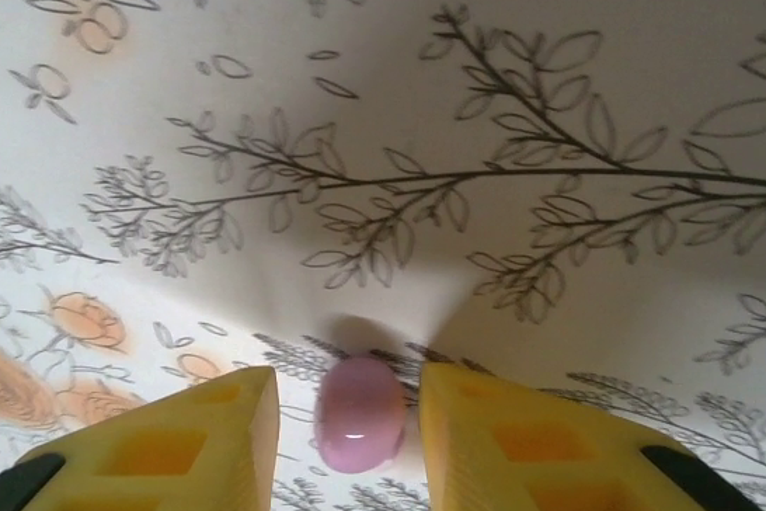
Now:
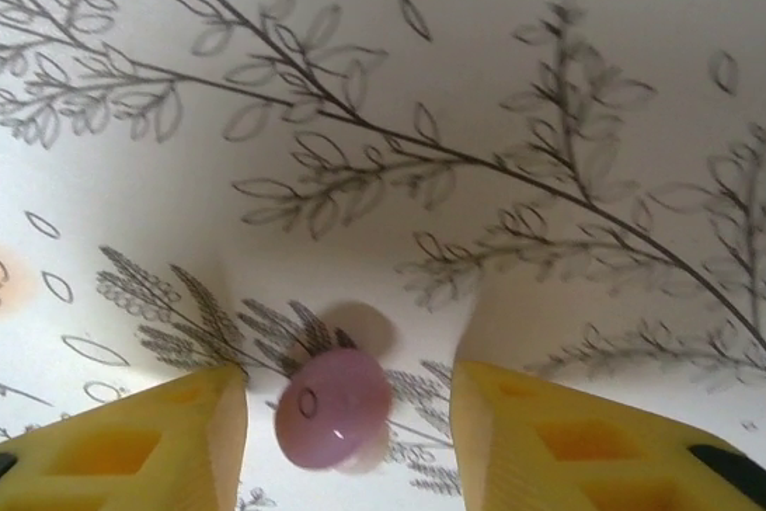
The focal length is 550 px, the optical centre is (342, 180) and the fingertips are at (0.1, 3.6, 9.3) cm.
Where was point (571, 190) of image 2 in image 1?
[590, 163]
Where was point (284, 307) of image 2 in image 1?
[405, 350]
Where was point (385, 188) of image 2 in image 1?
[411, 227]
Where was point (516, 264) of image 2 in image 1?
[590, 253]
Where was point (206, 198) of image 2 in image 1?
[292, 279]
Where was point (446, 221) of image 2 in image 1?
[486, 235]
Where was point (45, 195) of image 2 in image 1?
[203, 308]
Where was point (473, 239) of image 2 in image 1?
[525, 244]
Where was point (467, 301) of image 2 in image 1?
[566, 304]
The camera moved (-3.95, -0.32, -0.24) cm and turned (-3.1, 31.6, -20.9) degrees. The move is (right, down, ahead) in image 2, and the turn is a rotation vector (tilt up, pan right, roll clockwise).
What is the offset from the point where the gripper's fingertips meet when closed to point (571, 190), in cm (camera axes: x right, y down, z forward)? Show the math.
Match in image 1: (590, 163)
Lens distortion: small
Corrected for the turn = (590, 163) rotated by (3.1, -31.6, 20.9) degrees = (273, 165)
Disparity in x = 273 - 571 = -298 px
Pixels from centre = 273 - 342 = -69 px
Depth = (focal length · move right - pixels from centre · move ahead) / disparity = (550 · (-3.95) - (-69) · (-0.24)) / (-298) = (-2172.5 - 16.56) / (-298) = -2189.06 / (-298) = 7.3 cm
Right of the camera = (x - centre x) · depth / focal length = (571 - 342) · 7.3 / 550 = 3.0 cm
Down from the camera = (y - centre y) · depth / focal length = (190 - 180) · 7.3 / 550 = 0.1 cm
Offset = (right, down, depth) - fingertips = (3.0, 0.1, 7.3) - (0.1, 3.6, 9.3) = (2.9, -3.5, -2.0) cm
Is that point where the fingertips would close? no
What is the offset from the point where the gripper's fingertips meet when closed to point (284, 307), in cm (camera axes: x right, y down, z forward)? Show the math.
Match in image 1: (405, 350)
Lens distortion: small
Corrected for the turn = (405, 350) rotated by (3.1, -31.6, 20.9) degrees = (23, 290)
Disparity in x = 23 - 284 = -261 px
Pixels from centre = 23 - 342 = -319 px
Depth = (focal length · move right - pixels from centre · move ahead) / disparity = (550 · (-3.95) - (-319) · (-0.24)) / (-261) = (-2172.5 - 76.56) / (-261) = -2249.06 / (-261) = 8.6 cm
Right of the camera = (x - centre x) · depth / focal length = (284 - 342) · 8.6 / 550 = -0.9 cm
Down from the camera = (y - centre y) · depth / focal length = (307 - 180) · 8.6 / 550 = 2.0 cm
Offset = (right, down, depth) - fingertips = (-0.9, 2.0, 8.6) - (0.1, 3.6, 9.3) = (-1.0, -1.6, -0.7) cm
Is that point where the fingertips would close? maybe
